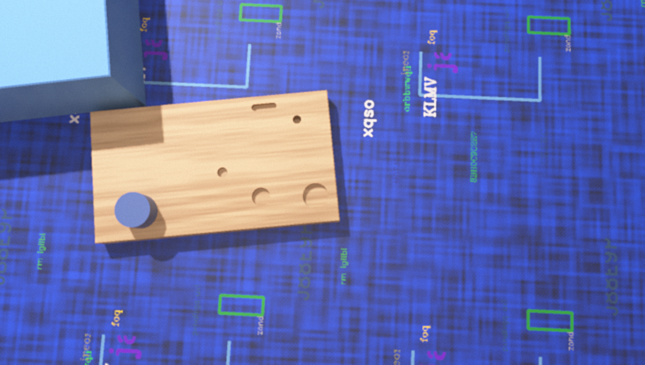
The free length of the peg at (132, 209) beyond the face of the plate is 0.6 inches.
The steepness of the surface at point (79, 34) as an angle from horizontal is 0 degrees.
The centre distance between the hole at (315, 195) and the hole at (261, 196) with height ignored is 1.4 inches.
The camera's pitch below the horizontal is 82 degrees.
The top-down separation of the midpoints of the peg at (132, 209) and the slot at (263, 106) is 4.0 inches.
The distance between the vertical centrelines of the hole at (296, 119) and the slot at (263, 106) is 0.9 inches.
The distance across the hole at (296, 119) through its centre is 0.2 inches.
